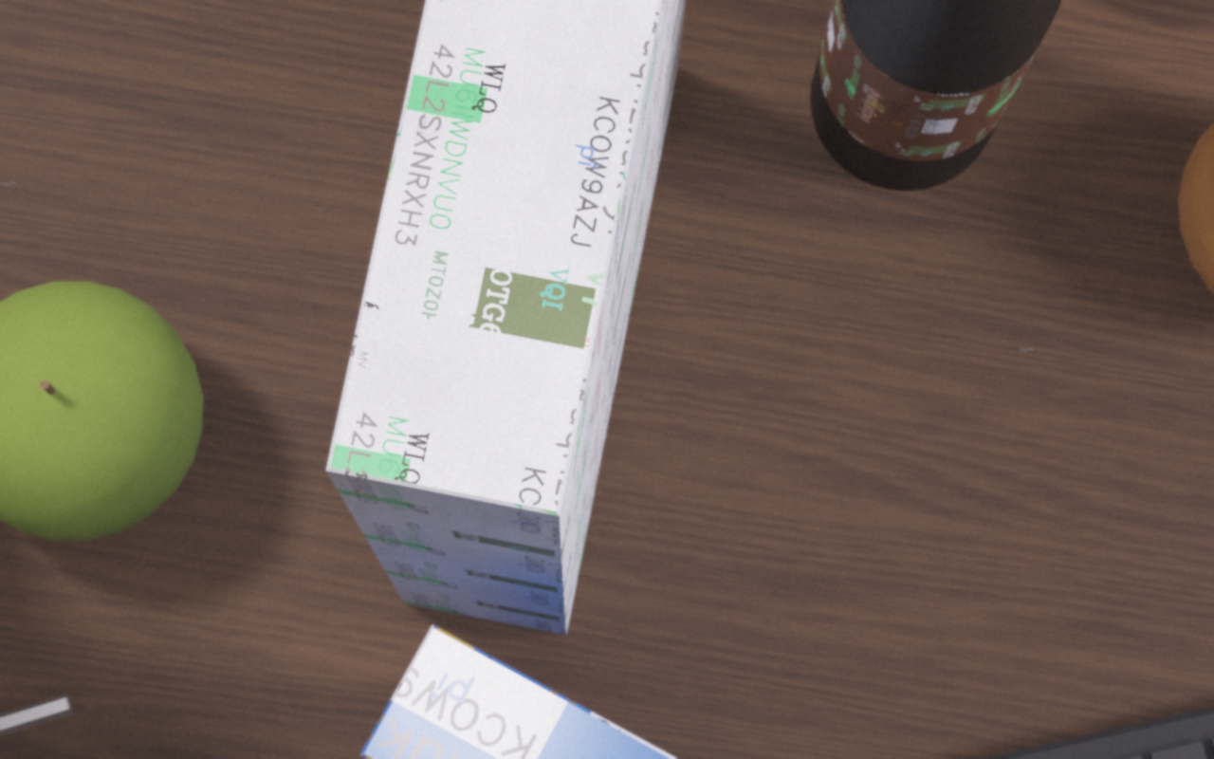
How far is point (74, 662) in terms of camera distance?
926 mm

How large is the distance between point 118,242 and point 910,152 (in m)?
0.251

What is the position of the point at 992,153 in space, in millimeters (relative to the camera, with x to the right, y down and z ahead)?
(123, -72, 956)

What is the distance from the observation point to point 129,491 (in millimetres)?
881

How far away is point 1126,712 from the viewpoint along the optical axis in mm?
926

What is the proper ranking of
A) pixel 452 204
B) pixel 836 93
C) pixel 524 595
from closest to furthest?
pixel 452 204
pixel 524 595
pixel 836 93

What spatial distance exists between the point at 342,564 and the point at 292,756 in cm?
6.1

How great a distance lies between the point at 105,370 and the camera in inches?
34.30

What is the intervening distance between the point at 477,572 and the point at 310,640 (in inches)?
5.84

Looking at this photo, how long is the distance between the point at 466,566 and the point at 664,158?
21.4 centimetres

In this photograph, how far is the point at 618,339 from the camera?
871 mm

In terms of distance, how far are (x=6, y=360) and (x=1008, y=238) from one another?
1.030ft

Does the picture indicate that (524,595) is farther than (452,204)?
Yes

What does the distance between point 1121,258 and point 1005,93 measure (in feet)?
0.355

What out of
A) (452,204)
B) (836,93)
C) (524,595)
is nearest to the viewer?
(452,204)

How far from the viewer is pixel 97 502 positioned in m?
0.878

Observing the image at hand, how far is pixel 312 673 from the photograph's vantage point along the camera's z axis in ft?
3.039

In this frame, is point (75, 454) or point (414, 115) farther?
point (75, 454)

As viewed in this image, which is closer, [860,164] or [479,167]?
[479,167]

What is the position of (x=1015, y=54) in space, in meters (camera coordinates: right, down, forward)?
(0.111, -0.088, 0.817)

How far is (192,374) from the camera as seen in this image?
898mm

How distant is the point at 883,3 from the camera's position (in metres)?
0.809

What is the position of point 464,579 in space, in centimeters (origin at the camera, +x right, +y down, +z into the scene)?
(-3.9, 5.4, 81.9)
